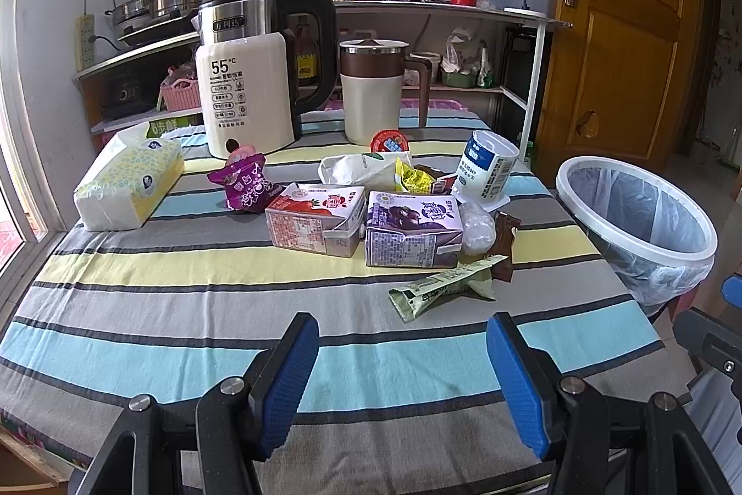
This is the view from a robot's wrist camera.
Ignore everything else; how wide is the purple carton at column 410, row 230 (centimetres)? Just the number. 6.8
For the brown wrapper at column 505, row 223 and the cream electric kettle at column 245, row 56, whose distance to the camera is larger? cream electric kettle
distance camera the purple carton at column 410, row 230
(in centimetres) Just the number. 24.3
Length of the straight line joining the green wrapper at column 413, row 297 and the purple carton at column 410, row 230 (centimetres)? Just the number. 4.9
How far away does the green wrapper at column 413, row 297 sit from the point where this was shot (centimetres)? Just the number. 22.2
